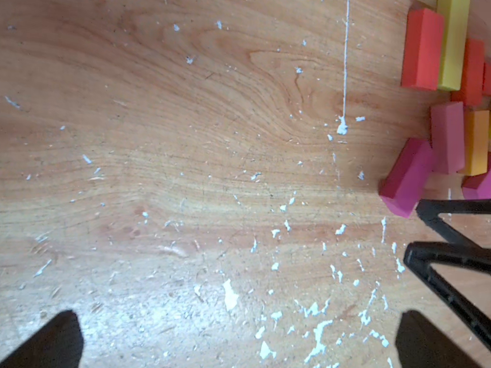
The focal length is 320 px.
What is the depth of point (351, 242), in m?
0.263
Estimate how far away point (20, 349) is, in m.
0.077
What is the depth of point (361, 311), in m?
0.275
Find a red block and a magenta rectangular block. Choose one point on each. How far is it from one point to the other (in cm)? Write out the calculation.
Red block: at (426, 22), depth ≈ 26.8 cm
Magenta rectangular block: at (401, 189), depth ≈ 26.8 cm
Offset in the image plane ≈ 13.0 cm
Depth offset = 26.8 - 26.8 = 0.0 cm
Distance = √(offset in the image plane² + depth offset²) = √(13.0² + 0.0²) = 13.0 cm
